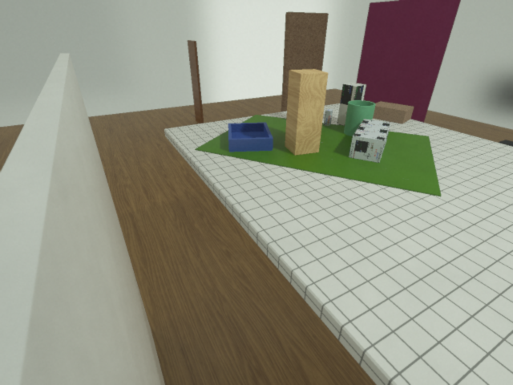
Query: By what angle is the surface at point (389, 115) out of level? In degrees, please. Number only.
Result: 90
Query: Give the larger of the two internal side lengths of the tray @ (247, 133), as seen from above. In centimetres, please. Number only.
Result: 13.0
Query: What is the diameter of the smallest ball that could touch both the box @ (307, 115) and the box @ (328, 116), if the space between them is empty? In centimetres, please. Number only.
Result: 19.4
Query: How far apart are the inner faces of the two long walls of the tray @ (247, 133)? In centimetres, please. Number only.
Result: 9.9
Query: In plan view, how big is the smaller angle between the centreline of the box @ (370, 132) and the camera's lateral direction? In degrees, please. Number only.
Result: 63
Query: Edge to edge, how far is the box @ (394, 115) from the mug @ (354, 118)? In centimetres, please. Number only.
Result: 13.0
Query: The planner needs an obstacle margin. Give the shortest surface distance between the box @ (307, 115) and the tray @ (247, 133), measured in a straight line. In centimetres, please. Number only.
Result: 3.8
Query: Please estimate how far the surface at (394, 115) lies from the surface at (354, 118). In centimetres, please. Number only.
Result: 25.2
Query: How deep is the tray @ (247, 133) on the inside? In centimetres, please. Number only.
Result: 2.6
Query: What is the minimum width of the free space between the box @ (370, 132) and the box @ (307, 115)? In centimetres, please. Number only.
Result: 7.8
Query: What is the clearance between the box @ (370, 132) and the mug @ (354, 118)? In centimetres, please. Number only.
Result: 0.8
